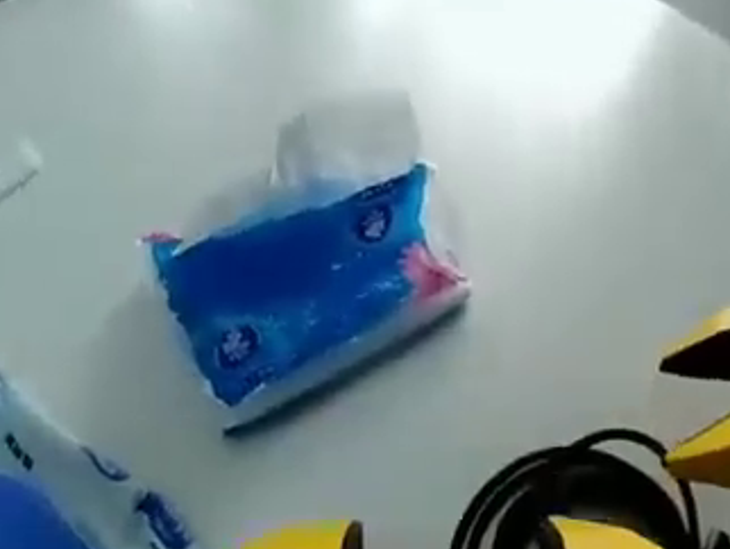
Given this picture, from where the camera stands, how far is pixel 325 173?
0.20 metres

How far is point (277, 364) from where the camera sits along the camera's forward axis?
0.632 feet

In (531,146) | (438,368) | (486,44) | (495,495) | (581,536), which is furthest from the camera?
(486,44)

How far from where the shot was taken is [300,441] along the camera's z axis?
0.20 metres

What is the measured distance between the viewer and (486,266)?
26.1cm

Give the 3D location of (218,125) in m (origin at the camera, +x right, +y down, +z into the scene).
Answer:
(-0.111, -0.107, 0.333)

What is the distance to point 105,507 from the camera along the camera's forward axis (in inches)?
6.28

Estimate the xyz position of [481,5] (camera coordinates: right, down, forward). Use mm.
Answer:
(133, -353, 546)

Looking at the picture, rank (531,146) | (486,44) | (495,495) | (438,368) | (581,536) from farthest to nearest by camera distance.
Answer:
(486,44), (531,146), (438,368), (495,495), (581,536)

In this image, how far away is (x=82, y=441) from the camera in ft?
0.61

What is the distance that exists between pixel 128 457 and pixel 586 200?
31.5 centimetres

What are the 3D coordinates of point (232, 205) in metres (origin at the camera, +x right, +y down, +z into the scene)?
(-0.081, -0.041, 0.281)

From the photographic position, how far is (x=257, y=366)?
0.19m

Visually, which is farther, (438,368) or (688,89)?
(688,89)

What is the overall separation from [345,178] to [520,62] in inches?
12.97

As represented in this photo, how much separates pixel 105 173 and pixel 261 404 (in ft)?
0.71

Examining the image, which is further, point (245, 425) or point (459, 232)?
point (459, 232)

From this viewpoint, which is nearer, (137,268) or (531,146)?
(137,268)

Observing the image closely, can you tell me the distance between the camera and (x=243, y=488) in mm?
182

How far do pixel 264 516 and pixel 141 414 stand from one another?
0.07 meters

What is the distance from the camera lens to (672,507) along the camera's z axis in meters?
0.17

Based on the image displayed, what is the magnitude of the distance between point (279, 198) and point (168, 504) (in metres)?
0.14

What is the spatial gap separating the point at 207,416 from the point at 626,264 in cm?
25.5
